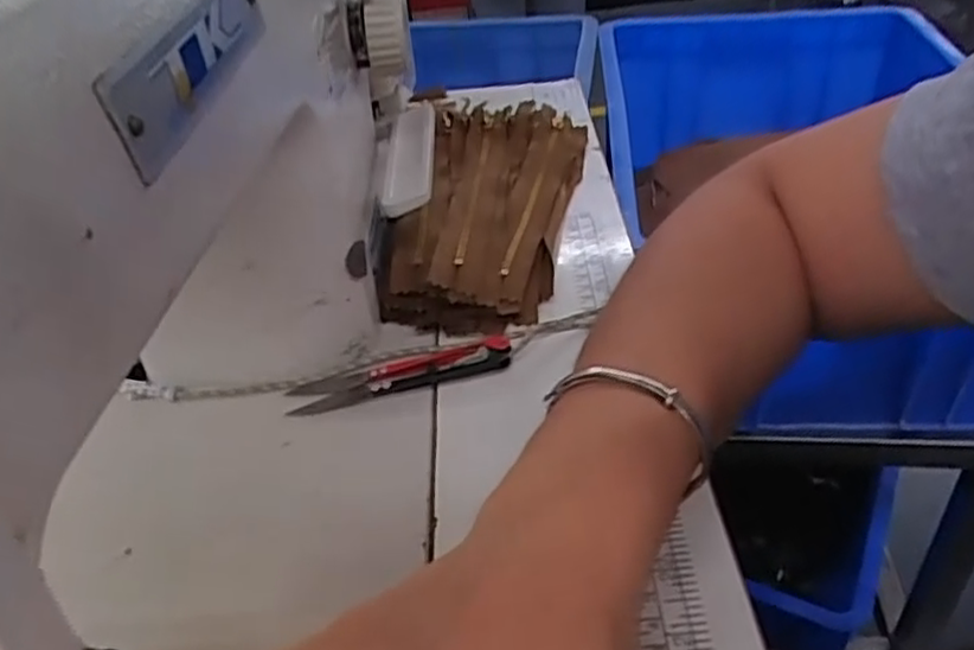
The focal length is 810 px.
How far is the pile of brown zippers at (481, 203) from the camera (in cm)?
49.6
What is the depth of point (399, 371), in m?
0.379
